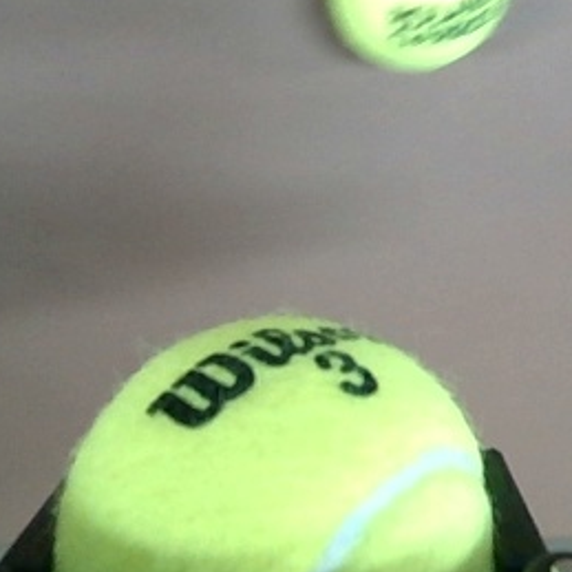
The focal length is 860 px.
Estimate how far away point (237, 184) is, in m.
0.385
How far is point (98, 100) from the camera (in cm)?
36.7
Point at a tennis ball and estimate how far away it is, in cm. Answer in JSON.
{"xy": [277, 533], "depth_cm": 11.7}
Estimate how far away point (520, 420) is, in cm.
43.8
